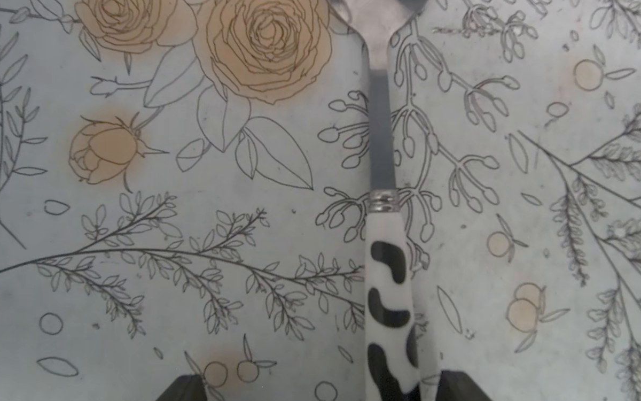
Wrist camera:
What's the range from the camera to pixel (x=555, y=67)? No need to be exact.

11 cm

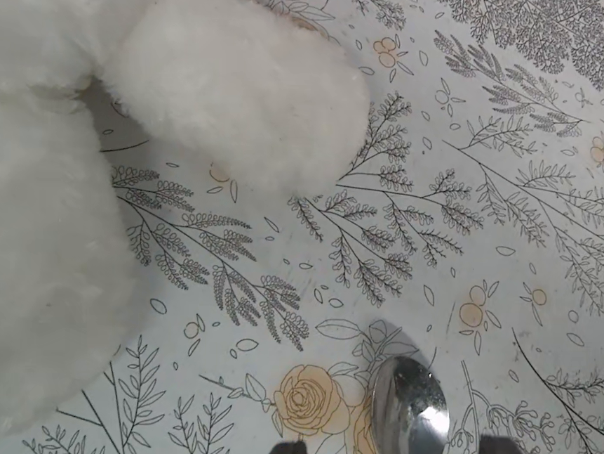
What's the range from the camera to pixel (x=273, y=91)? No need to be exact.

18 cm

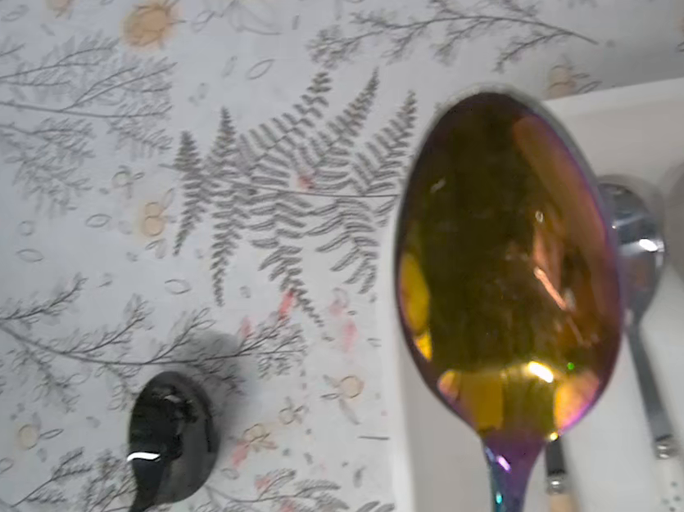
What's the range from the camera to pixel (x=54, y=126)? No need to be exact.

29 cm

